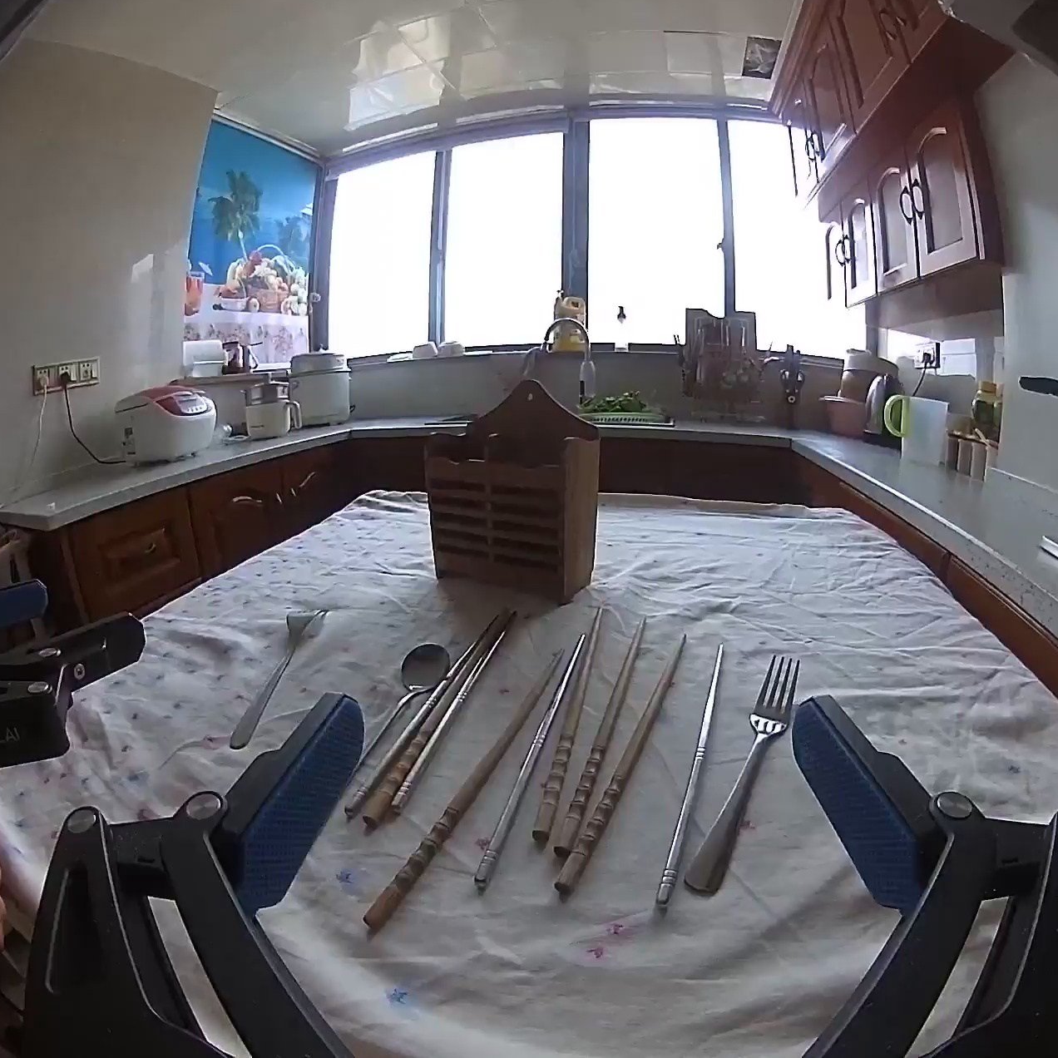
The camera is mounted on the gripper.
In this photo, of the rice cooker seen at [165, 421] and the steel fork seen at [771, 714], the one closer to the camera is the steel fork.
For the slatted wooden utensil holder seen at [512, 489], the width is 15.6 cm.
